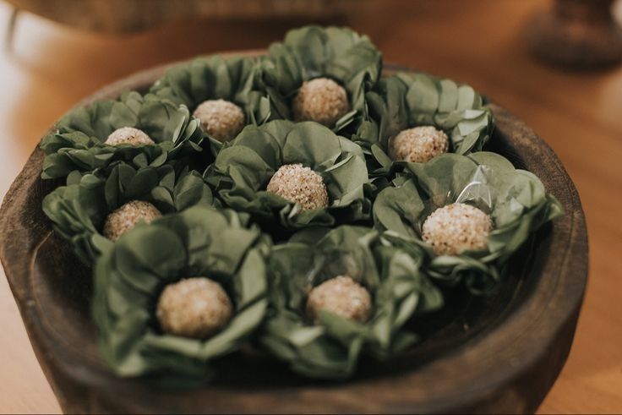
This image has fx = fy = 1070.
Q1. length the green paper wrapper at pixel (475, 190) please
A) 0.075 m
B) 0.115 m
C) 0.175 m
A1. A

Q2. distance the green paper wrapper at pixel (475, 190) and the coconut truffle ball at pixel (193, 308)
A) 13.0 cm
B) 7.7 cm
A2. A

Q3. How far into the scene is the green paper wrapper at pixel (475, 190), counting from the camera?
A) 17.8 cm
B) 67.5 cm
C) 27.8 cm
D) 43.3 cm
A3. D

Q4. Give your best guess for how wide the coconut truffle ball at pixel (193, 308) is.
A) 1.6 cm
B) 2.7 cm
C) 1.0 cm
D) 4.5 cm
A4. B

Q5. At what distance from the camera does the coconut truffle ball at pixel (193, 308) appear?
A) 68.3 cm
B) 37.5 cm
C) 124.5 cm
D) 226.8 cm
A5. B

